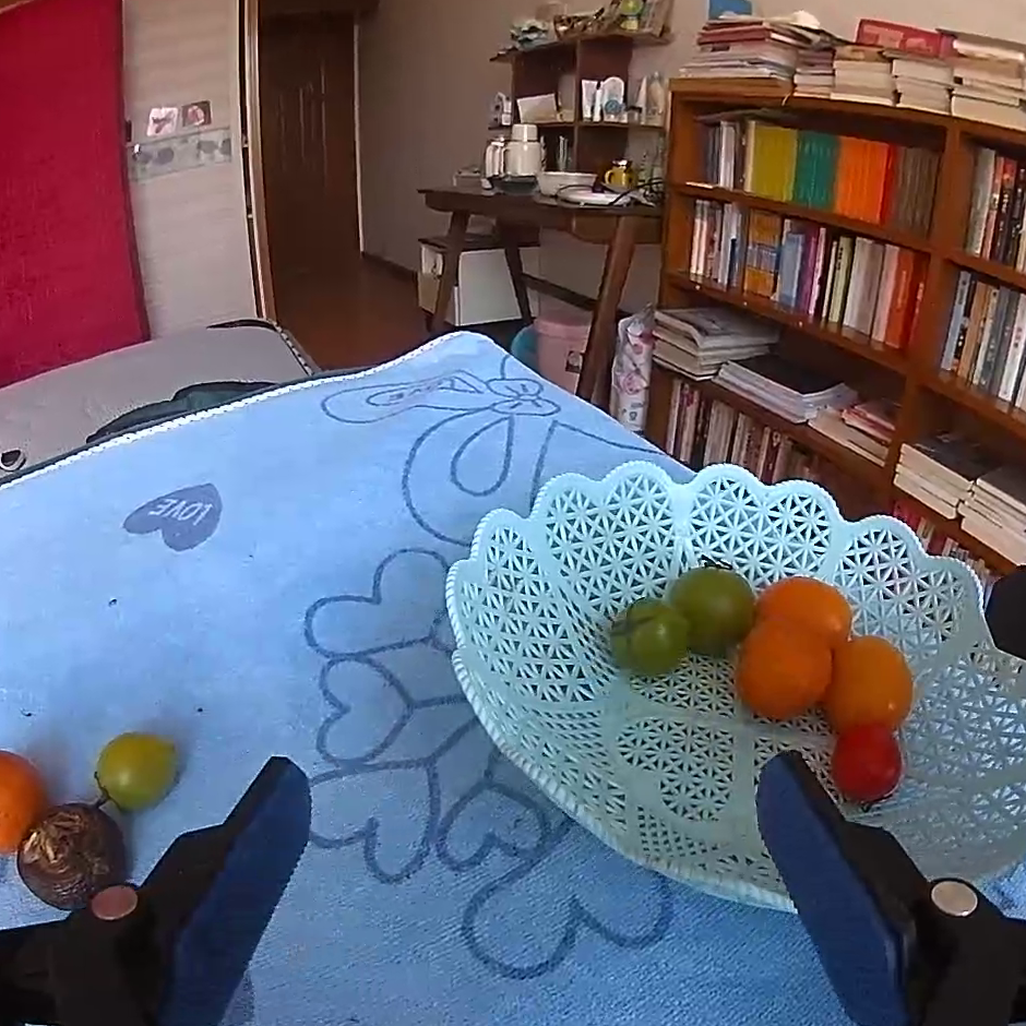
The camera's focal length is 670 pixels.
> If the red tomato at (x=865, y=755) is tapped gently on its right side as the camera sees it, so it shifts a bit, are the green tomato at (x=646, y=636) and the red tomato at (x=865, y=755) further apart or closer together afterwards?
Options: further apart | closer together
closer together
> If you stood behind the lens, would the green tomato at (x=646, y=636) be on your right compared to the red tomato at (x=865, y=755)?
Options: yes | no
no
